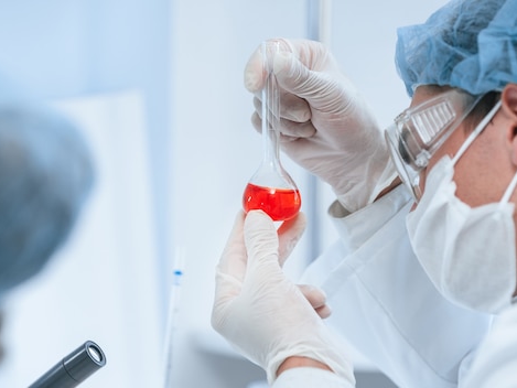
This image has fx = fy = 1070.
how wide the white latex glove near 324,121 is?
approximately 8.4 centimetres

Where along the depth axis is the glass laboratory flask near 271,170, counting from the camera?
approximately 86.1 centimetres

Quick question, how long is the glass laboratory flask near 271,170?
approximately 14.2 centimetres

depth of the white latex glove near 324,121
approximately 94.2 centimetres

